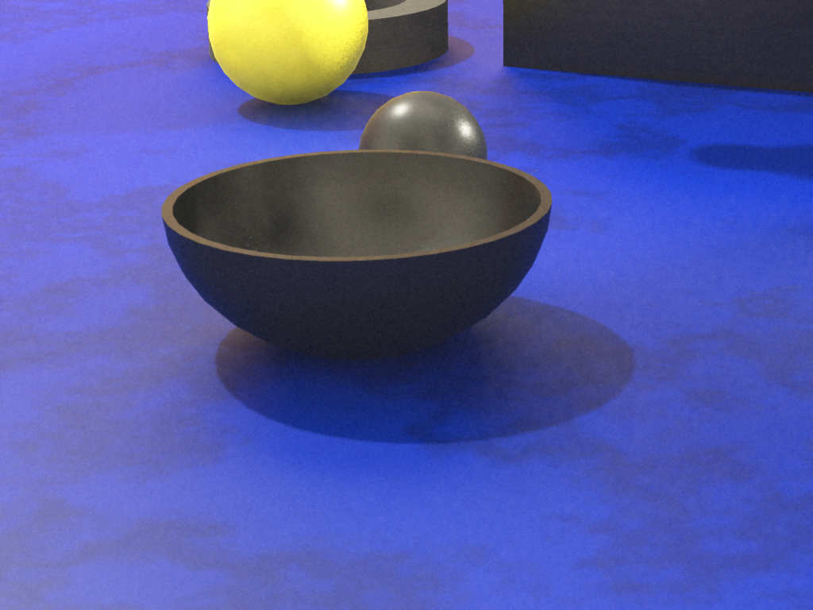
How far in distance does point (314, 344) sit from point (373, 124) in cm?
14.0

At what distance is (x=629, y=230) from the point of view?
1.958ft

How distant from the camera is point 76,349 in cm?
50.7

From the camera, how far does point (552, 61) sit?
82.3cm

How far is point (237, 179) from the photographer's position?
0.54 metres

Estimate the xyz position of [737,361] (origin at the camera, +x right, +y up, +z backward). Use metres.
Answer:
(0.088, -0.015, -0.486)

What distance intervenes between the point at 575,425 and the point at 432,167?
0.12 meters

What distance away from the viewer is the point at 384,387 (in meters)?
0.47

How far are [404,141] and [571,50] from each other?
0.25m

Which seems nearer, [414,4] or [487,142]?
[487,142]

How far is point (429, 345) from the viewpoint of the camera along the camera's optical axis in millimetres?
490

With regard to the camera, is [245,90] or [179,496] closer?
[179,496]

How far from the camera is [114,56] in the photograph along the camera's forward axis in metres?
0.88

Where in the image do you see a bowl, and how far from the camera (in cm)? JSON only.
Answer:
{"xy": [358, 223], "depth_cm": 55.0}

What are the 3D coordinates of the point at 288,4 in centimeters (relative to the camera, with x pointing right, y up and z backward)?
(-4.7, 12.0, -73.3)

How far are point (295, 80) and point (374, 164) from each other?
0.20 m

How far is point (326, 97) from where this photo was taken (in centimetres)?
78.5
